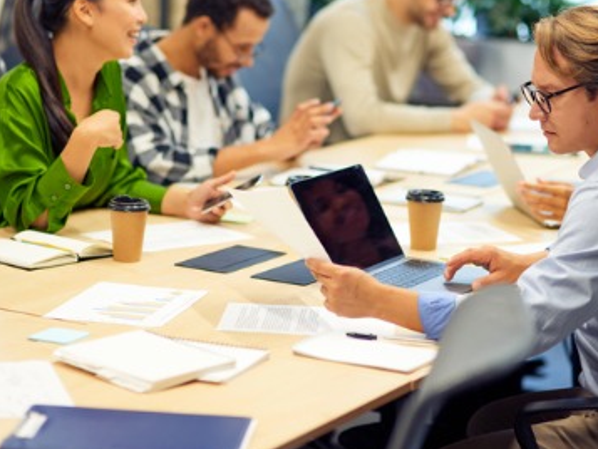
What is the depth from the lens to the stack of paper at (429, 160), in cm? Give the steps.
Edges: (381, 158), (473, 165)
Physical size across the view ≈ 27.6 cm
Size in the image = √((473 - 381)² + (165 - 158)²) = 92 px
Focal length ≈ 1370 px
Distance from the camera = focal length · physical size / size in the image = 1370 · 27.6 / 92 = 411.0 cm
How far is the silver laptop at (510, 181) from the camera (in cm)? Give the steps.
Edges: (476, 122), (544, 227)
Physical size across the view ≈ 31.8 cm
Size in the image = √((544 - 476)² + (227 - 122)²) = 125 px
Distance from the camera = focal length · physical size / size in the image = 1370 · 31.8 / 125 = 348.5 cm
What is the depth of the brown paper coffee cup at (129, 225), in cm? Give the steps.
Edges: (130, 196), (119, 262)
Physical size across the view ≈ 14.0 cm
Size in the image = √((130 - 119)² + (262 - 196)²) = 67 px
Distance from the camera = focal length · physical size / size in the image = 1370 · 14.0 / 67 = 286.3 cm
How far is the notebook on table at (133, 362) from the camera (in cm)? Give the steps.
Edges: (55, 353), (233, 362)
Physical size across the view ≈ 29.0 cm
Size in the image = √((233 - 55)² + (362 - 353)²) = 178 px
Distance from the camera = focal length · physical size / size in the image = 1370 · 29.0 / 178 = 223.2 cm
